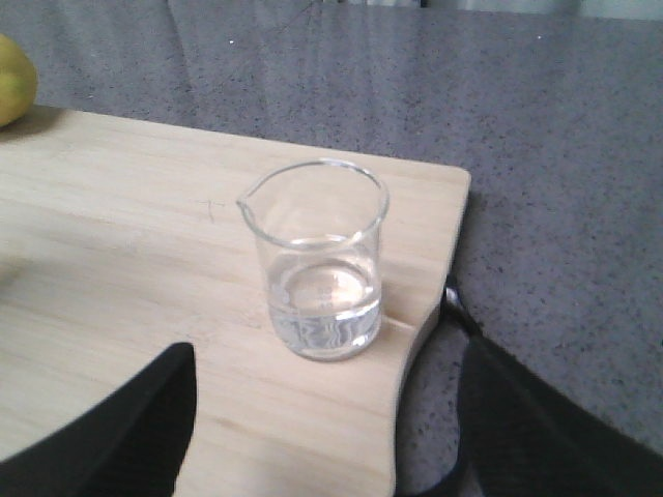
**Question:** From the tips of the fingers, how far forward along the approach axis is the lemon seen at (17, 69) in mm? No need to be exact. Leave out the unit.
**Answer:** 240

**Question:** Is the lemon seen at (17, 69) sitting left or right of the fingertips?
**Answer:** left

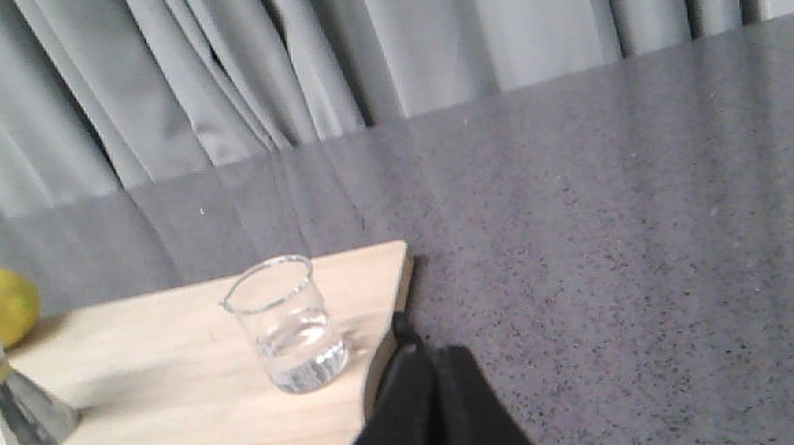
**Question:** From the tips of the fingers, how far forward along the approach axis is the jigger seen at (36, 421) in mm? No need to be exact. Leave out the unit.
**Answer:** 218

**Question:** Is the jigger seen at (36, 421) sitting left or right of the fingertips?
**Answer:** left

